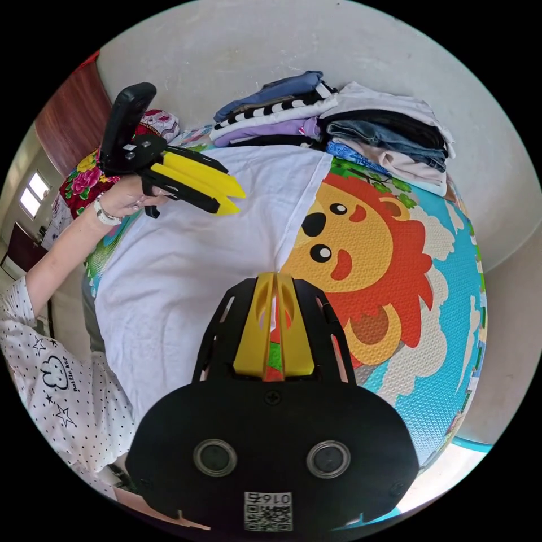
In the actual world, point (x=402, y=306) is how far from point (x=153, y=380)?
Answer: 391 millimeters
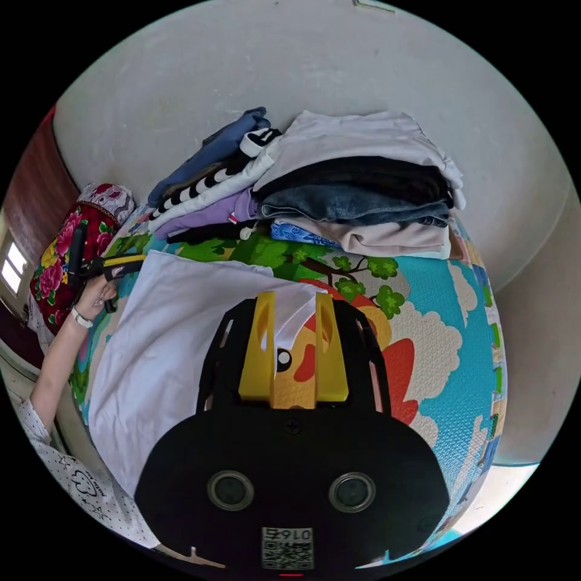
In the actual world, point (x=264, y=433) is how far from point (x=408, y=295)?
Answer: 282 millimeters
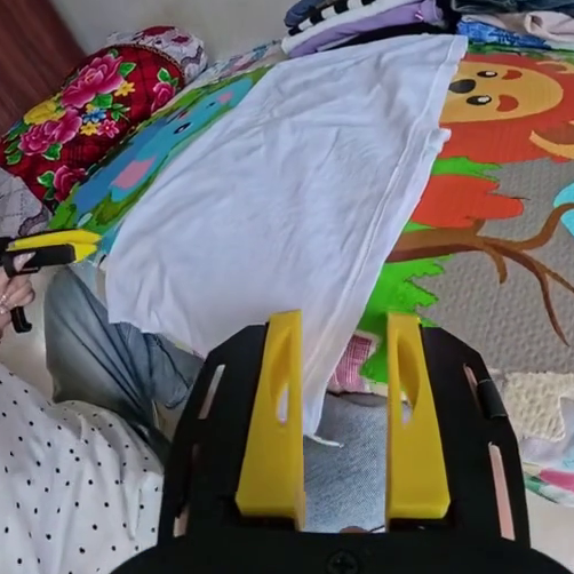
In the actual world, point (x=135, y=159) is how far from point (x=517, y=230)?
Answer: 859 millimeters
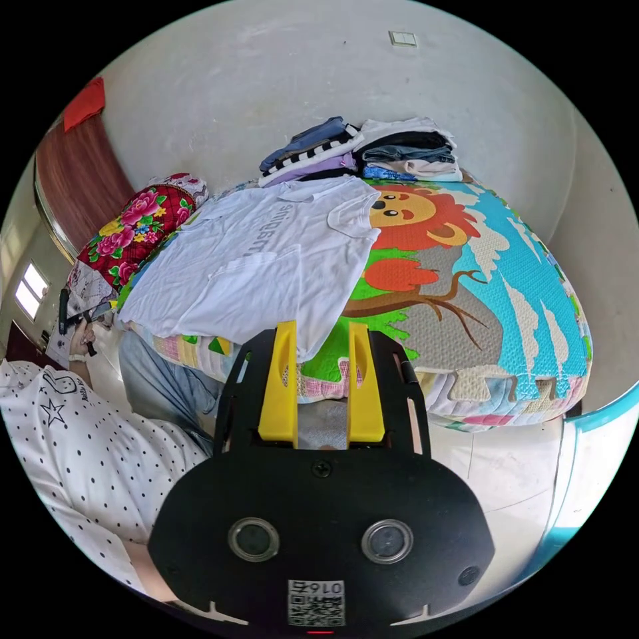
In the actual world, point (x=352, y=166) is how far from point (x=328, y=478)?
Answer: 785 millimeters
